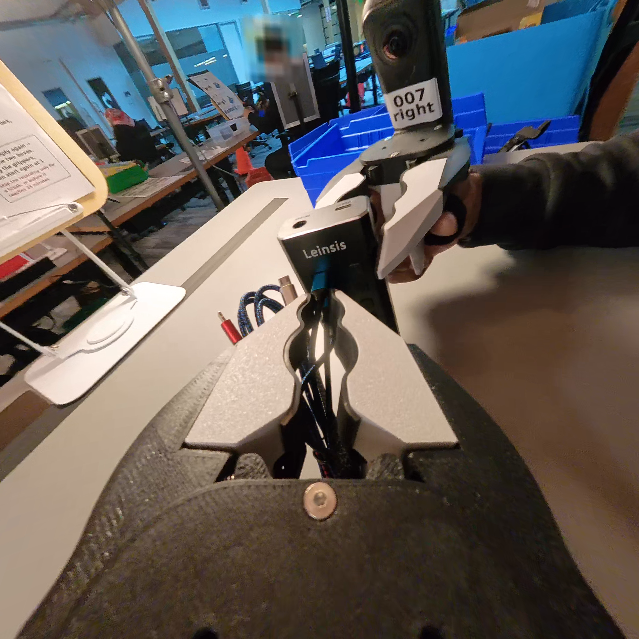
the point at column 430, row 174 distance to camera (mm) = 168
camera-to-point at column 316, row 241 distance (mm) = 138
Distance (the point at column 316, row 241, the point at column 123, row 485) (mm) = 117
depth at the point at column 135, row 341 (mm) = 392
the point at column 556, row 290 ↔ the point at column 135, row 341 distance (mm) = 525
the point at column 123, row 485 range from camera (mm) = 56
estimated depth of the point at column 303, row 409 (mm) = 116
